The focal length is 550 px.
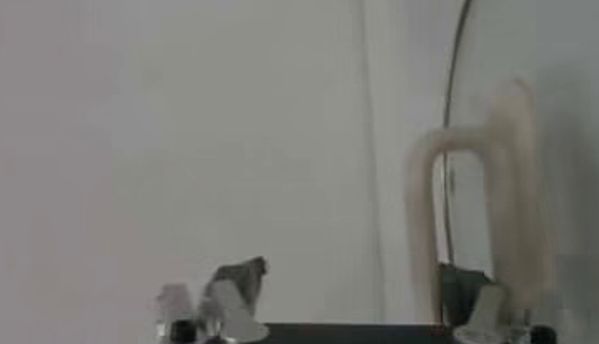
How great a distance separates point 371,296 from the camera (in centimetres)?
57.0

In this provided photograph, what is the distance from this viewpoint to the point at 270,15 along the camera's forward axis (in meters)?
0.558

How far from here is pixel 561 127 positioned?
0.218 meters

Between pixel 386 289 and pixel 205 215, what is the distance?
0.653ft

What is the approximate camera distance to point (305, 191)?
1.852ft

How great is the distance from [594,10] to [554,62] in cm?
3.1

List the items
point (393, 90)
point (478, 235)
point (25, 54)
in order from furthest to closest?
point (25, 54) → point (393, 90) → point (478, 235)

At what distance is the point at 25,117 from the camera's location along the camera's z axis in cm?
55.6

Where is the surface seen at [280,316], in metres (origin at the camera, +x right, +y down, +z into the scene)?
(-0.019, 0.146, 0.569)

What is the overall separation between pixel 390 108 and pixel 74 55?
1.057 feet

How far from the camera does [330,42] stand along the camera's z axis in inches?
22.02

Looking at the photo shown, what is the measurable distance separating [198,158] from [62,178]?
136 mm

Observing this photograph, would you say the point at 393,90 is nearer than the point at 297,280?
Yes

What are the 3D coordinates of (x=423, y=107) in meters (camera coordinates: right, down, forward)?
(0.090, -0.047, 0.390)

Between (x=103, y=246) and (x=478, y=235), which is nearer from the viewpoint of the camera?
(x=478, y=235)

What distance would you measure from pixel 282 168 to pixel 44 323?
281mm

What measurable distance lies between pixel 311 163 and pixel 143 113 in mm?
177

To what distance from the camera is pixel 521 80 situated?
253mm

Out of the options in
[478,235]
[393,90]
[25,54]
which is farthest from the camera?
[25,54]

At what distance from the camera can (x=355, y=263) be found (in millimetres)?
568

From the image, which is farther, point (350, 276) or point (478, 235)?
point (350, 276)

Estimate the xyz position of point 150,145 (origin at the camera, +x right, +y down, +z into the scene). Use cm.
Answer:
(-15.0, -2.7, 56.0)

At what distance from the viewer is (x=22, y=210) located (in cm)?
55.9
